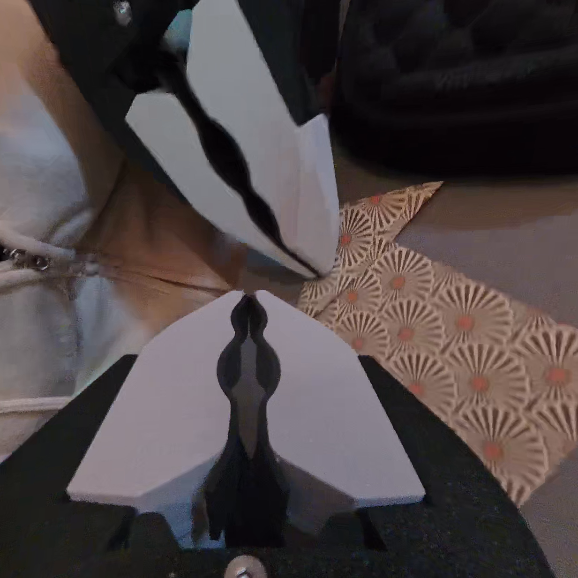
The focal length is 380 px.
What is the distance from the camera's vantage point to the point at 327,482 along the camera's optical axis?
64 mm

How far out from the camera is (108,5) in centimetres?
11.6

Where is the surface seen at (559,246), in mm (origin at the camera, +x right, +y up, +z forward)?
(70, 10, 109)

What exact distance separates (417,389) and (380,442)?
55 mm

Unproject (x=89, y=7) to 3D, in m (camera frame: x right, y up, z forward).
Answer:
(-0.063, 0.086, 0.119)

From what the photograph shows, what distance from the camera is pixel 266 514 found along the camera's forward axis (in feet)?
0.49

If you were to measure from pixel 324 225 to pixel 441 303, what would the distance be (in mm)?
46

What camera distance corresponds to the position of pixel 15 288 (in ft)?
0.53

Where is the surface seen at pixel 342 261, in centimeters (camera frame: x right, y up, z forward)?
(2.0, 0.9, 15.2)

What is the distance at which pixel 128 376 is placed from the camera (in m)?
0.08

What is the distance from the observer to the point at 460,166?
126 mm

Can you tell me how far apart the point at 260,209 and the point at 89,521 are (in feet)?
0.37

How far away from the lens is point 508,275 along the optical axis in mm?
115

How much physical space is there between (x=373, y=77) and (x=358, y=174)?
0.03 metres

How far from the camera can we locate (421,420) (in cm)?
8.0

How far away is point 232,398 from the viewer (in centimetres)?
16.2

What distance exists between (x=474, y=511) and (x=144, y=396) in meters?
0.07

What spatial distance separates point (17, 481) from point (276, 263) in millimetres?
131
